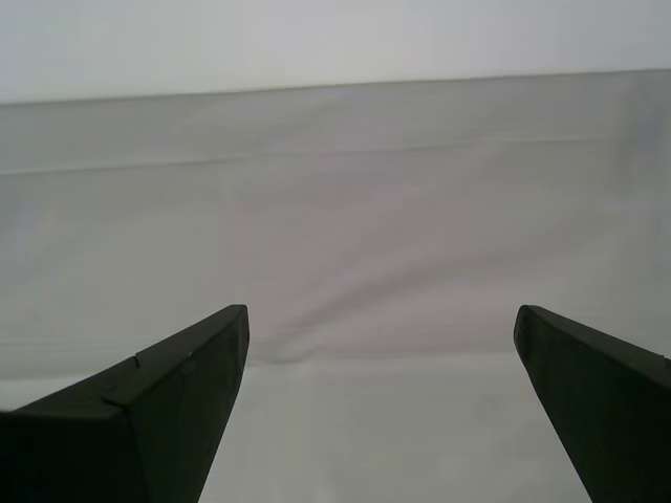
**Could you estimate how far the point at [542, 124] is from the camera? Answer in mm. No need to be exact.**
about 363 mm

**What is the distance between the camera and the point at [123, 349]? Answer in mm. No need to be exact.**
about 327 mm

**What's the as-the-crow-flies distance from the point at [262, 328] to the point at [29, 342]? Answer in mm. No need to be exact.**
about 195 mm

